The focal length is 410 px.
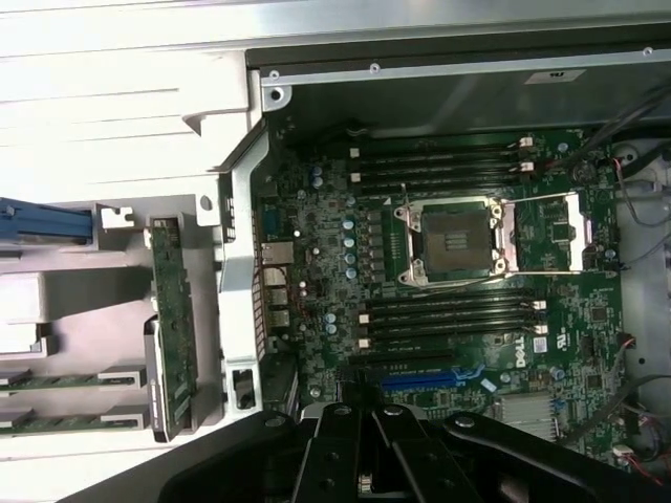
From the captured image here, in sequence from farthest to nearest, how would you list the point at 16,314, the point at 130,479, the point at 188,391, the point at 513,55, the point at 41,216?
the point at 188,391 > the point at 41,216 > the point at 16,314 > the point at 513,55 > the point at 130,479

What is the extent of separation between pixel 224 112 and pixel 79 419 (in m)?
0.312

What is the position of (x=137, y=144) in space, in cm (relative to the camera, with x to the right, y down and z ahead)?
(-17.7, -10.2, 37.0)

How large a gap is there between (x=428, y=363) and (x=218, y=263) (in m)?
0.205

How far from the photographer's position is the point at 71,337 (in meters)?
0.362

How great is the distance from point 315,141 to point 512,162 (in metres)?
0.168

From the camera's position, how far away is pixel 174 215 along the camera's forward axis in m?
0.325

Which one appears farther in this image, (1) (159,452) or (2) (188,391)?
(1) (159,452)

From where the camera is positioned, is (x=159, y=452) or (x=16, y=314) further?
(x=159, y=452)

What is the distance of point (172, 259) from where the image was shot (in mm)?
316

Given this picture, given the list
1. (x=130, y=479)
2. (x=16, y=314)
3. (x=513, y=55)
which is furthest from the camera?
(x=16, y=314)

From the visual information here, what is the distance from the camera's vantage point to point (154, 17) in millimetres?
368

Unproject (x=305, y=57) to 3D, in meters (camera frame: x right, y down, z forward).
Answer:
(-0.014, -0.098, 0.202)

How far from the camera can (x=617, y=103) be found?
30.0 cm

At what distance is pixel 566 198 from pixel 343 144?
0.586ft

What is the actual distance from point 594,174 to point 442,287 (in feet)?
0.534

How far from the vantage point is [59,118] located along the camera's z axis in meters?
0.370

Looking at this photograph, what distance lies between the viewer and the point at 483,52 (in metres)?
0.204

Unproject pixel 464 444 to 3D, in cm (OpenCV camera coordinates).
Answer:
(3.0, 4.4, 9.5)

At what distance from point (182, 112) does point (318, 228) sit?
166 millimetres

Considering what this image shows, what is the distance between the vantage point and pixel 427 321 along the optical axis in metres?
0.352

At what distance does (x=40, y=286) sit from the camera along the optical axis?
0.227 metres
